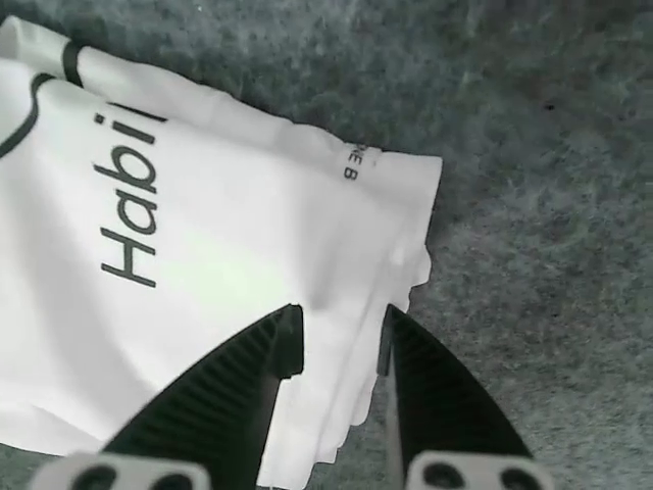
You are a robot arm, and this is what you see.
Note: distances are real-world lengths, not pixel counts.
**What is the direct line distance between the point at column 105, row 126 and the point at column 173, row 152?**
about 0.8 in

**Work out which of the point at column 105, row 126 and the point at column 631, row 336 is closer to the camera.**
the point at column 105, row 126

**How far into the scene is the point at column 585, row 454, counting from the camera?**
about 8.8 in

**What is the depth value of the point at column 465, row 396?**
about 3.7 in

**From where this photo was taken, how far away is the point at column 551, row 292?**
about 6.6 in

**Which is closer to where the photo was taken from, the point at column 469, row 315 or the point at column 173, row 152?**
the point at column 173, row 152

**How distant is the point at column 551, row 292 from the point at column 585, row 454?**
about 4.3 in

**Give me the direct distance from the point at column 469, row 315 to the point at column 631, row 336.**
about 2.5 in

